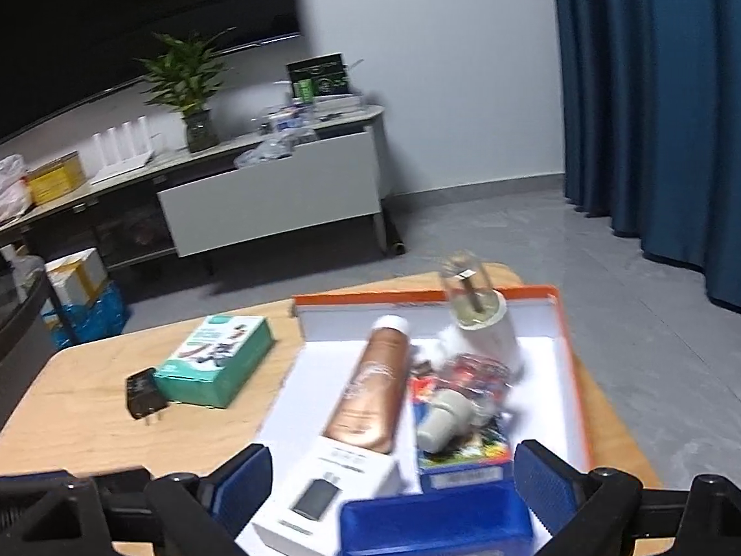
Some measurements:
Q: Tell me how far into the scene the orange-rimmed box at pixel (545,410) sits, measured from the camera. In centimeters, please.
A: The distance from the camera to the orange-rimmed box at pixel (545,410) is 33.2 centimeters.
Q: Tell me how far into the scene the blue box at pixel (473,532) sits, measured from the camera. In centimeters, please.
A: The distance from the camera to the blue box at pixel (473,532) is 22.1 centimeters.
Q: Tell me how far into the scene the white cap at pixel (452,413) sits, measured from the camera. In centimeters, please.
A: The distance from the camera to the white cap at pixel (452,413) is 28.7 centimeters.
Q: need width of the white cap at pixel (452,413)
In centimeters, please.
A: The width of the white cap at pixel (452,413) is 2.5 centimeters.
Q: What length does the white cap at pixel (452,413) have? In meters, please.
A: The estimate for the length of the white cap at pixel (452,413) is 0.041 meters.
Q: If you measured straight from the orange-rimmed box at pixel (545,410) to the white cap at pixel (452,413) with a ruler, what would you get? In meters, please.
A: Taking depth into account, the orange-rimmed box at pixel (545,410) and the white cap at pixel (452,413) are 0.087 meters apart.
